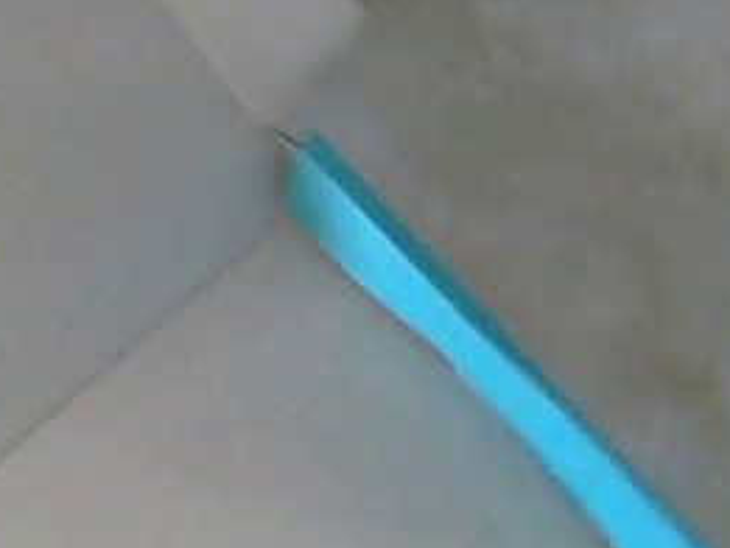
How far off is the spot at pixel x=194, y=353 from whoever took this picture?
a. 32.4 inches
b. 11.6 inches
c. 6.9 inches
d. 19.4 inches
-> b
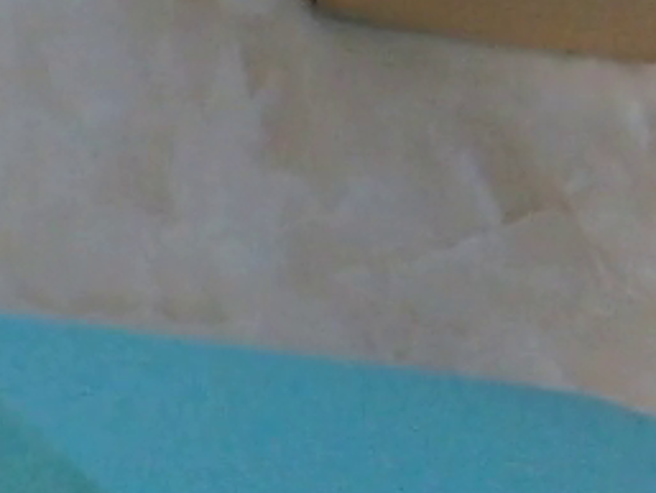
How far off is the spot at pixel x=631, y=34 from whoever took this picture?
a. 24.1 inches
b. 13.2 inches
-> b
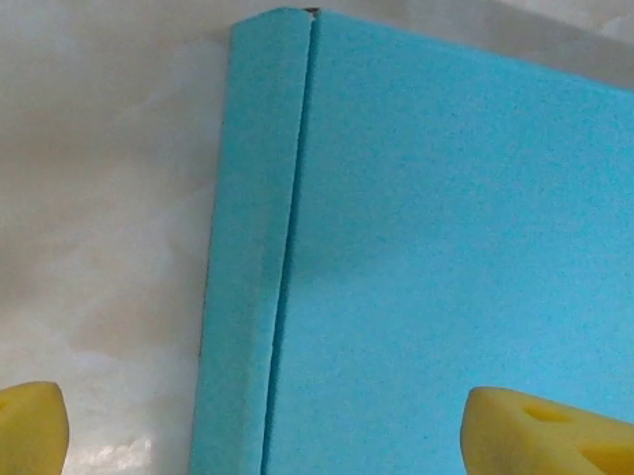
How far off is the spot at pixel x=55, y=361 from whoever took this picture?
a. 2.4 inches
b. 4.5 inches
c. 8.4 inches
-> b
